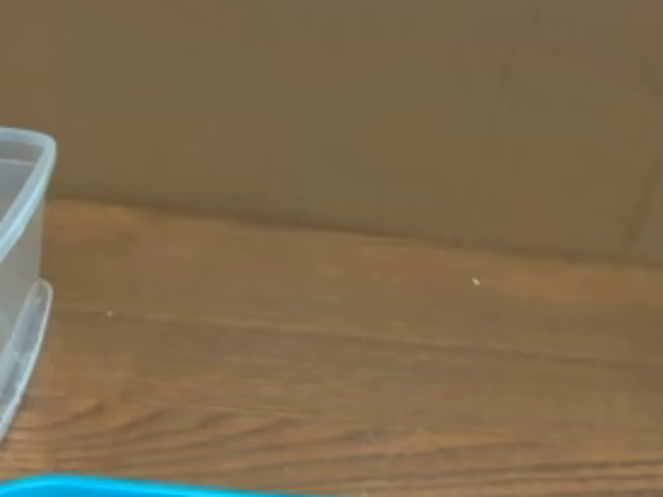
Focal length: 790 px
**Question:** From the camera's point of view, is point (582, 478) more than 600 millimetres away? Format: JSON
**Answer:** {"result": false}

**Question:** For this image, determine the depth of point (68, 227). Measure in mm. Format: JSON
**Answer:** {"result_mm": 553}

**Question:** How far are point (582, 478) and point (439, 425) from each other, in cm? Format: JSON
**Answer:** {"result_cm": 7.6}

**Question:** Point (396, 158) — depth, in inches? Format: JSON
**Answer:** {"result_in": 23.9}

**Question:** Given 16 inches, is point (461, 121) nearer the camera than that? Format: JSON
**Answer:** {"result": false}

